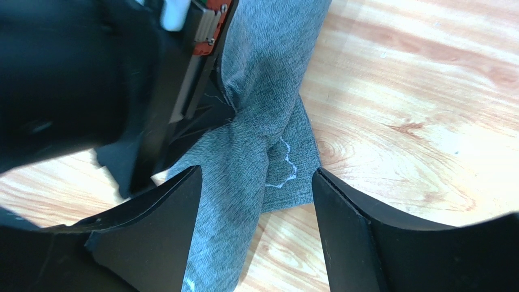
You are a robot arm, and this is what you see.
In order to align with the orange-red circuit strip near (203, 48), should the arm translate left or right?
left

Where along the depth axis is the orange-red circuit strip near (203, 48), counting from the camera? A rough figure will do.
approximately 3 in

